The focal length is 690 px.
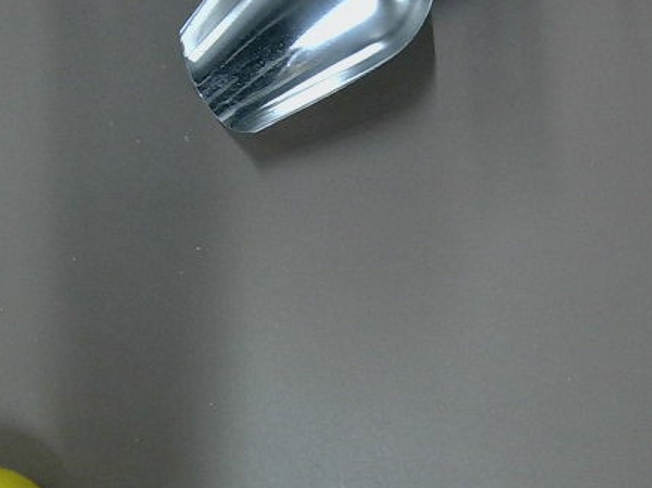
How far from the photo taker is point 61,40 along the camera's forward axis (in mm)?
389

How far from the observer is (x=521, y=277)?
0.379 metres

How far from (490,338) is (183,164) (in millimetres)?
196

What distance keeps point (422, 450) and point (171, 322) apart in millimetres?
156

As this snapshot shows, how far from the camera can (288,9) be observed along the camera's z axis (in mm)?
354

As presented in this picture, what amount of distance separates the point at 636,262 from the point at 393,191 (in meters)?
0.139

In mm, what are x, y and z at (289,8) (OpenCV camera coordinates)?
(-19, -123, 354)

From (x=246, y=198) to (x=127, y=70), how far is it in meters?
0.099

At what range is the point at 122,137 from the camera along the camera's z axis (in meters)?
0.388

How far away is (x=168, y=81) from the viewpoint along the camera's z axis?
387mm

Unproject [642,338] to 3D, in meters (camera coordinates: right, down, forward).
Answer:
(0.174, 0.052, 0.377)

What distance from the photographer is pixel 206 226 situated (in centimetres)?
38.7

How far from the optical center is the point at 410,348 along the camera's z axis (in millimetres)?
383

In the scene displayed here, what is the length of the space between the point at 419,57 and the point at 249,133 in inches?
4.09

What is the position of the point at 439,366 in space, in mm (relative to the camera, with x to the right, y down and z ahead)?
(63, 68, 382)

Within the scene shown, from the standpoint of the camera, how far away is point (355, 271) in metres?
0.384

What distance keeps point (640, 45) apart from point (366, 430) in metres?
0.262

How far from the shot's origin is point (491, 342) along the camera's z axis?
381 millimetres
